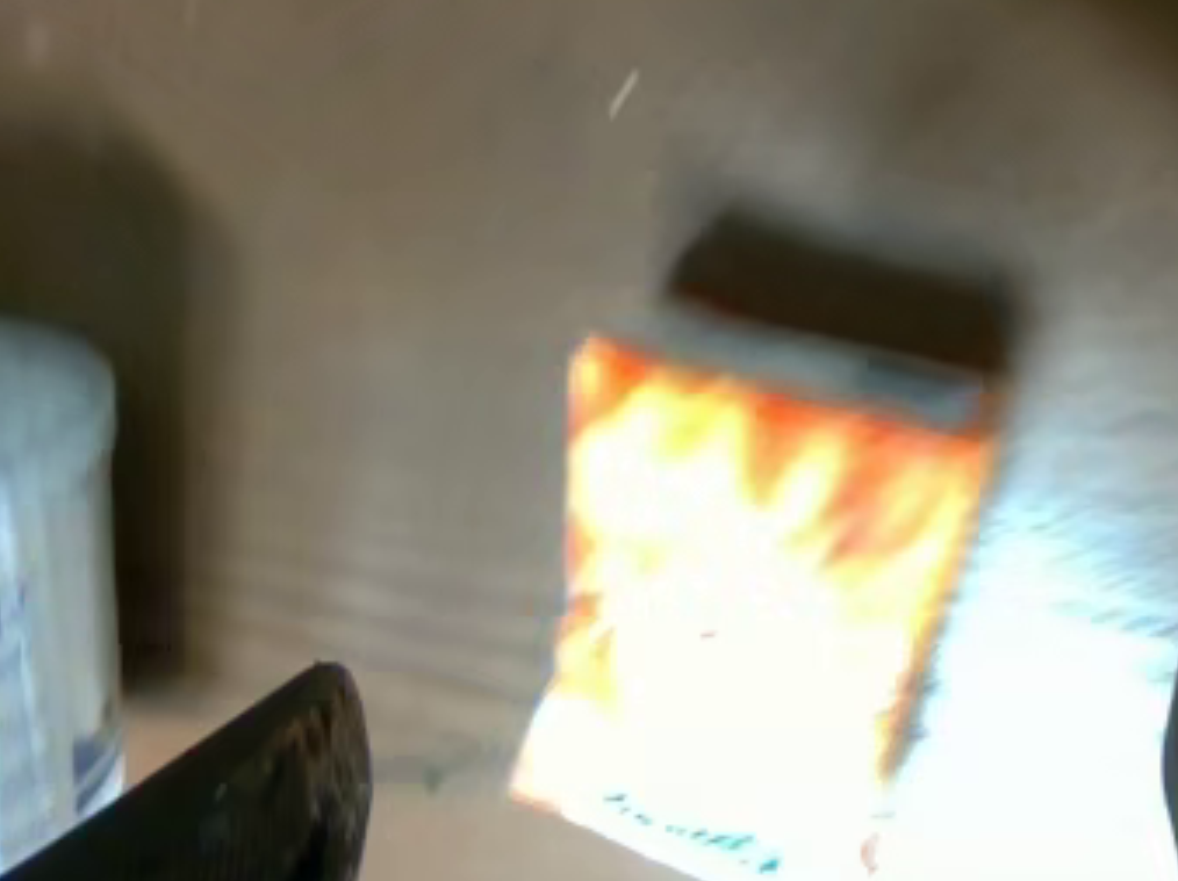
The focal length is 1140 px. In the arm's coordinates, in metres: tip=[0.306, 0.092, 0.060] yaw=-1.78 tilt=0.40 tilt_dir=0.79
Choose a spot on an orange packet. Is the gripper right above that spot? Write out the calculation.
Orange packet: at (775, 510)
Going straight down, the gripper lands at: (863, 572)
Gap right in the picture: about -0.011 m
Gap up in the picture: about 0.007 m
Picture right, in the arm's axes = (cos(yaw), sin(yaw)) = (cos(-1.78), sin(-1.78)) = (-0.208, -0.978)
Picture up, in the arm's axes = (-sin(yaw), cos(yaw)) = (0.978, -0.208)
Move = gap right * picture right + gap up * picture up = -0.011 * (-0.208, -0.978) + 0.007 * (0.978, -0.208) = (0.009, 0.009) m
New position = tip + move = (0.306, 0.092) + (0.009, 0.009) = (0.315, 0.101) m
Distance to move = sqrt(0.009^2 + 0.009^2) = 0.013 m
Lined up (within 0.02 m)? 0.013 < 0.02, so yes
